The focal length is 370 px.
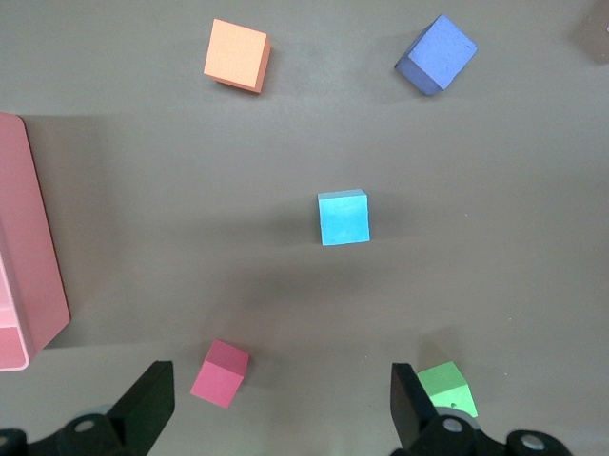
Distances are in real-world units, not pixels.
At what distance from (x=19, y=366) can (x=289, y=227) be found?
387 millimetres

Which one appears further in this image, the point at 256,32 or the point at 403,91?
the point at 403,91

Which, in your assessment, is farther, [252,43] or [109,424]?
[252,43]

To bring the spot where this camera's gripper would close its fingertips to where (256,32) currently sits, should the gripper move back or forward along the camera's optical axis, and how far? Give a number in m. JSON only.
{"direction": "forward", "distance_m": 0.241}

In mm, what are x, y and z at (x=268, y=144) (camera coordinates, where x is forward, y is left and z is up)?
(499, 52, 118)

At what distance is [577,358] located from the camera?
23.27 inches

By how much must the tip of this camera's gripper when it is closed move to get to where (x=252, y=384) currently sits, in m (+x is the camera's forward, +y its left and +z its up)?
(0.424, 0.077, -0.182)

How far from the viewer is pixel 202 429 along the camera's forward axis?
0.607 metres

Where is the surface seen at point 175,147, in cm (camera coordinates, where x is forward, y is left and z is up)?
(49.7, 17.8, 11.4)

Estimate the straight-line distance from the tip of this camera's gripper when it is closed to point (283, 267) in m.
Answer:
0.378

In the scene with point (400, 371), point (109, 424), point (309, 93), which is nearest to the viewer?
point (109, 424)

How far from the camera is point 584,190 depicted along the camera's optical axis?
0.523m

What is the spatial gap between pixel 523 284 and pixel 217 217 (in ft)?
1.538

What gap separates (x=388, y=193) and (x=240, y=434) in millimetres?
463

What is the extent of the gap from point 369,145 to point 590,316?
0.444 meters

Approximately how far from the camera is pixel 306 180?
511mm

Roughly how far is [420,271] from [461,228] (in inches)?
3.36

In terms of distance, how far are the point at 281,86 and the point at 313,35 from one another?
0.075m

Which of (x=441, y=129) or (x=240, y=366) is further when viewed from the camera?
(x=240, y=366)

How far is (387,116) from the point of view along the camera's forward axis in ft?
1.616

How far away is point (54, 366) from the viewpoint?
572 millimetres

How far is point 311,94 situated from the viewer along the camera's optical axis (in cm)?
48.4

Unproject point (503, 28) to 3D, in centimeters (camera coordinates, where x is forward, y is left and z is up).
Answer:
(47.0, -25.3, 26.3)

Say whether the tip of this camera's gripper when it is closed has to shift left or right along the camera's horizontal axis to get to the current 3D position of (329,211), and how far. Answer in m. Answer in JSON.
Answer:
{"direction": "right", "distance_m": 0.038}

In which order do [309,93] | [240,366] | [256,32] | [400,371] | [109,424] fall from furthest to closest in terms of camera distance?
1. [240,366]
2. [309,93]
3. [256,32]
4. [400,371]
5. [109,424]

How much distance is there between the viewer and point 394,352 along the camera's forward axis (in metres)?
0.580

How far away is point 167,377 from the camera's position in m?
0.145
